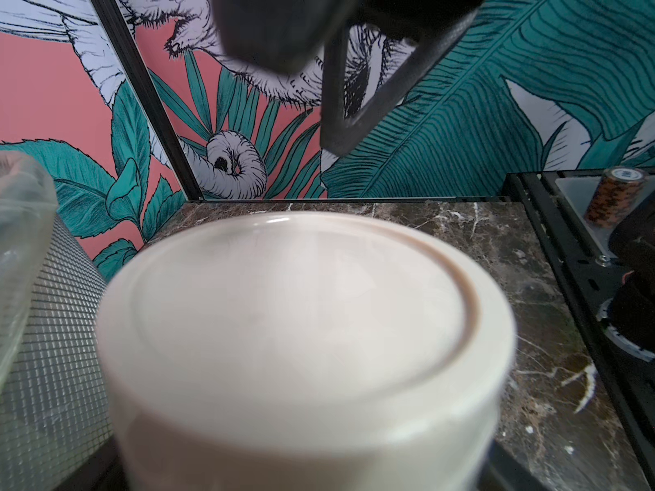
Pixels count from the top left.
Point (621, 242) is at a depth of 0.259 m.
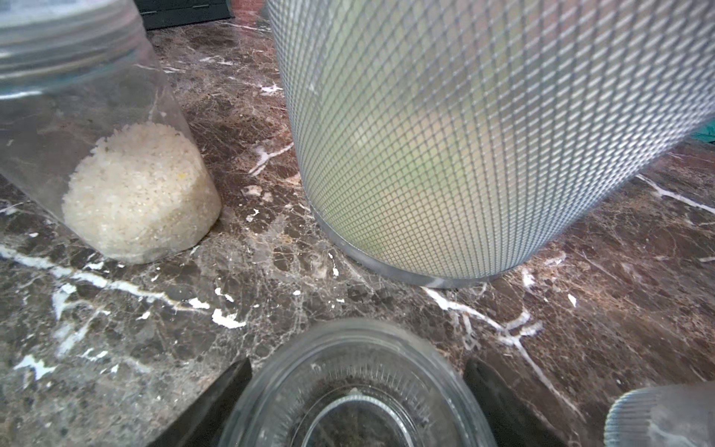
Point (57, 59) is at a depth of 0.088 m.
